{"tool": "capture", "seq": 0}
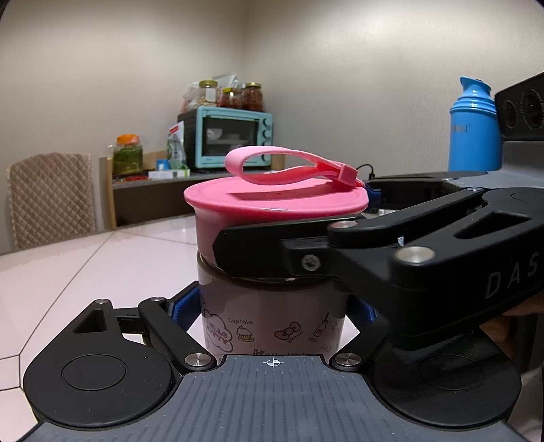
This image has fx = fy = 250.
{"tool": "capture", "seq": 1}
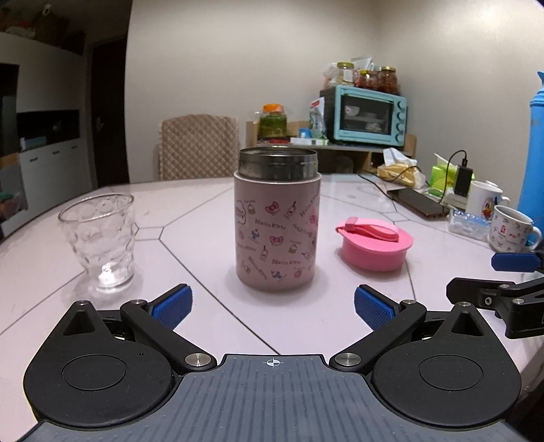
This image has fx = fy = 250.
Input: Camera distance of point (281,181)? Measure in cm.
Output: 21.0 cm
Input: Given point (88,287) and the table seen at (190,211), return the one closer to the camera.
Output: point (88,287)
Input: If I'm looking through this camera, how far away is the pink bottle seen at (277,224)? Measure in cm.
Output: 22.0 cm
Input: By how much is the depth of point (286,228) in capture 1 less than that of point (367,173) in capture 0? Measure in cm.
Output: 76.5 cm
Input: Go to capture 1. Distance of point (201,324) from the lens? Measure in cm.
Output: 20.0 cm
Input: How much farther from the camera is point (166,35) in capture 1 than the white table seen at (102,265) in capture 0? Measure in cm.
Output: 76.1 cm
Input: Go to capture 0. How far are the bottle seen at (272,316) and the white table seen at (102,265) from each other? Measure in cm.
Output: 34.0 cm
